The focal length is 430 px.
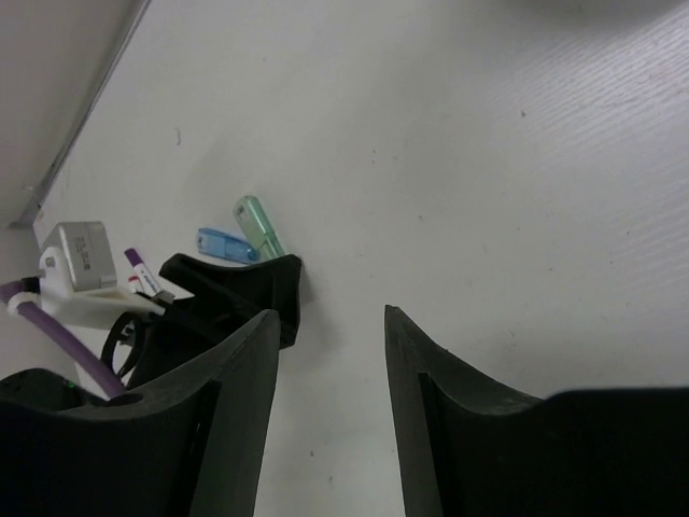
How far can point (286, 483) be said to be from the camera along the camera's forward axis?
0.41 meters

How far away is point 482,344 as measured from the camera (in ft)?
0.89

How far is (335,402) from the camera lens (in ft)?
1.17

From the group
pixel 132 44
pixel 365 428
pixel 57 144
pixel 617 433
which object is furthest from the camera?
pixel 57 144

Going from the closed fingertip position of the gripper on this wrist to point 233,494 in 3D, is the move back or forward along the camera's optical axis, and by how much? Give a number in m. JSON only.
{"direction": "back", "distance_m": 0.058}

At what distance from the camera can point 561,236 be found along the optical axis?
0.767ft

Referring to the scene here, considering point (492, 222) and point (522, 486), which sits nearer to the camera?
point (522, 486)

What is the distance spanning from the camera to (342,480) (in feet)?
1.20

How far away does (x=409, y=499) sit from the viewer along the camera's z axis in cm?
10.3

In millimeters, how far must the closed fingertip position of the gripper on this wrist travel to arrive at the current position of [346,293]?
186

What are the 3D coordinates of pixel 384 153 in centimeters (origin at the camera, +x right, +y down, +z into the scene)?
(2.7, -7.5, 29.6)

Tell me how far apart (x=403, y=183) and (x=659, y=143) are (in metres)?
0.14

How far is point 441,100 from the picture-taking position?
0.27m

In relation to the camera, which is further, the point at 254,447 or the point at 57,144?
the point at 57,144

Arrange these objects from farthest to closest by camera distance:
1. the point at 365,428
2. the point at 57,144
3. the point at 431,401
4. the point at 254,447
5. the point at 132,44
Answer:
the point at 57,144 → the point at 132,44 → the point at 365,428 → the point at 254,447 → the point at 431,401

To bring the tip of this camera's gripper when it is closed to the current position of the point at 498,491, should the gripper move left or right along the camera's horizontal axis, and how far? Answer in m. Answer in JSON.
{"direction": "right", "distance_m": 0.023}

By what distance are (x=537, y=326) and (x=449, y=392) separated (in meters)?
0.20

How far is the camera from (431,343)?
107mm

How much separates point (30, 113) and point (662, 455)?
0.76 metres

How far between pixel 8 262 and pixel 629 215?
992 millimetres

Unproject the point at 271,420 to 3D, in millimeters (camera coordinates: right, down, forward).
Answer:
(-73, 155, 414)

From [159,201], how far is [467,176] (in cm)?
36.7

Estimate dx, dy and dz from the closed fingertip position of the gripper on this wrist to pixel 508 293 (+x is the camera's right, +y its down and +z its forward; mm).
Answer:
(103, 0, 107)

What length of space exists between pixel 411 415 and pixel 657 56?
212mm

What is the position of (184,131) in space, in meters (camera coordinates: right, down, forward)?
(-0.169, -0.135, 0.440)

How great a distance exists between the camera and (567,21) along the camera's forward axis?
218 millimetres

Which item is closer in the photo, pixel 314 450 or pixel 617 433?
pixel 617 433
